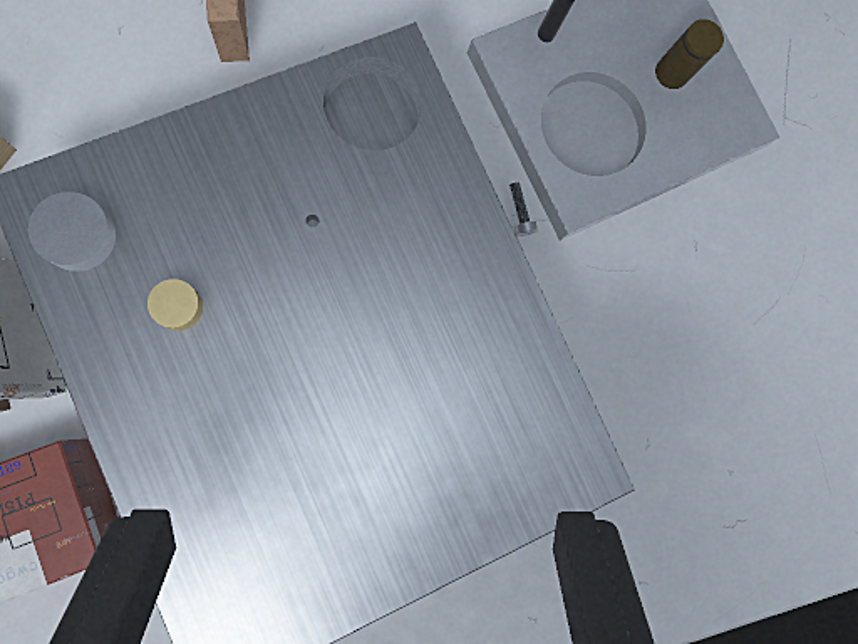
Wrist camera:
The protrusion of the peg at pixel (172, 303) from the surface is 0.9 centimetres.
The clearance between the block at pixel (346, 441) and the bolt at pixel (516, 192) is 2.2 centimetres.
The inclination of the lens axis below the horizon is 80°.
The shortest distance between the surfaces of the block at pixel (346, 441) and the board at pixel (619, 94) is 3.9 centimetres.
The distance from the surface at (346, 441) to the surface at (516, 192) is 14.8 centimetres.
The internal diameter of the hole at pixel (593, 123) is 5.0 centimetres.
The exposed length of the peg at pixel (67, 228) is 1.0 centimetres.
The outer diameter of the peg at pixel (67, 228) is 2.4 centimetres.
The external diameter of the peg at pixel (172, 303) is 1.6 centimetres.
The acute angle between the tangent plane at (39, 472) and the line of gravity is 90°.
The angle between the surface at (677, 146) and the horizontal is 0°.
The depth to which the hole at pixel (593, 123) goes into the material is 0.9 centimetres.
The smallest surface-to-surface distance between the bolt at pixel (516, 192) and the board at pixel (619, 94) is 0.7 centimetres.
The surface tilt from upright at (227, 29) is 0°.
